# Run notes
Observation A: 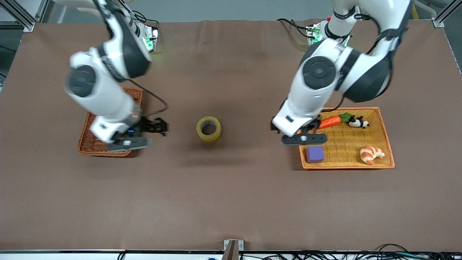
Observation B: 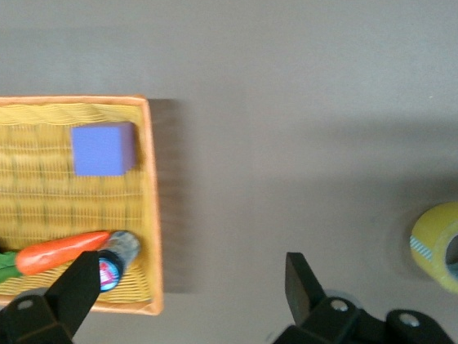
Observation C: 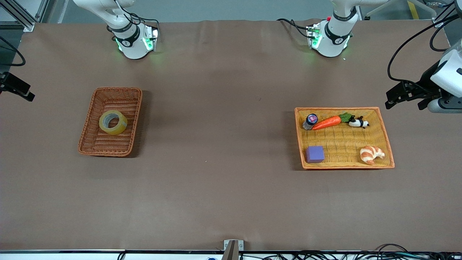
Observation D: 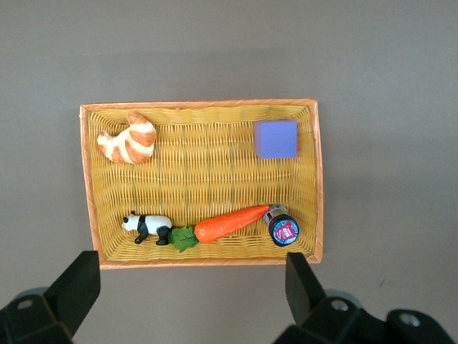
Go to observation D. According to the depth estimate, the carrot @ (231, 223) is 0.571m from the camera.
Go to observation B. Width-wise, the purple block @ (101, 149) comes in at 0.074m.
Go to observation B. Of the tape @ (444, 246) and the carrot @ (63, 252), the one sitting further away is the carrot.
